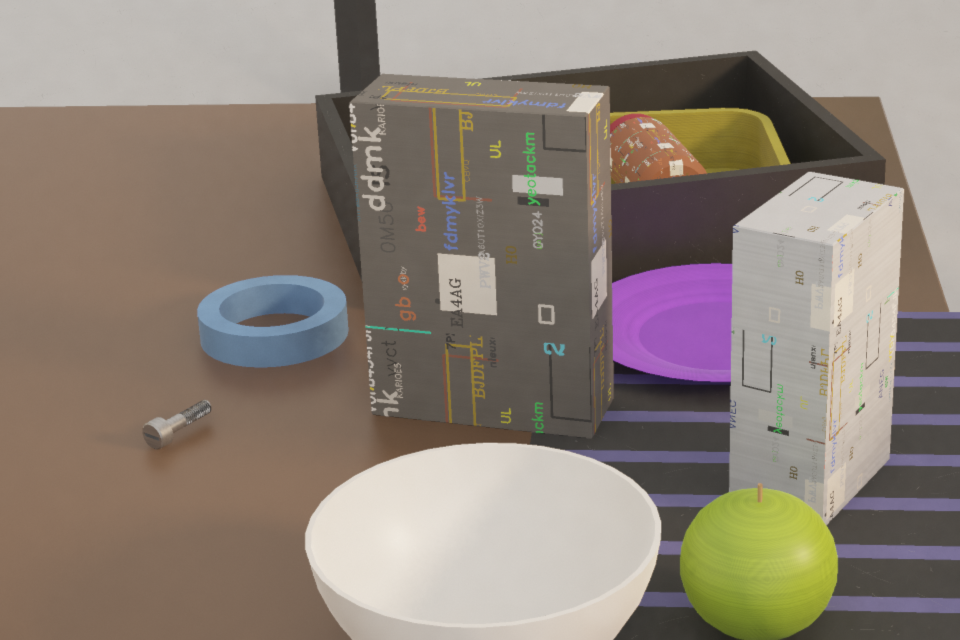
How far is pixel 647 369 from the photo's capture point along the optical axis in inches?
50.99

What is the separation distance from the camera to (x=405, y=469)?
3.532 ft

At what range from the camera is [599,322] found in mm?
1233

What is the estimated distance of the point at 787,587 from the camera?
0.988 metres

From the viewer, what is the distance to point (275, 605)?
3.548 ft

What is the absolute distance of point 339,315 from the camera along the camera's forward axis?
1381 mm

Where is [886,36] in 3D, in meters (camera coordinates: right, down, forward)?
(0.921, -0.642, 4.383)

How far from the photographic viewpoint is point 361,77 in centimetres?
391.2

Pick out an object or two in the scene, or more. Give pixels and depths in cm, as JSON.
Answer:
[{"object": "bolt", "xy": [165, 429], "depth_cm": 124.8}]

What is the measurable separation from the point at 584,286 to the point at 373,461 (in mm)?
175

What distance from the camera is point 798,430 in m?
1.113

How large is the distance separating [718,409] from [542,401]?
0.121 meters

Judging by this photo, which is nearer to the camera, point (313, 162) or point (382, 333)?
point (382, 333)

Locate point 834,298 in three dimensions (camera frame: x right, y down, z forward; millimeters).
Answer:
(196, -12, 1072)

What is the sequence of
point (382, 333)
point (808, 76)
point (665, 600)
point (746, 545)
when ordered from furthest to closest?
point (808, 76) > point (382, 333) > point (665, 600) > point (746, 545)

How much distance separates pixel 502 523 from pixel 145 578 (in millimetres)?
209

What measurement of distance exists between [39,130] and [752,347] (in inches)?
37.94

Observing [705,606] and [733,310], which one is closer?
[705,606]
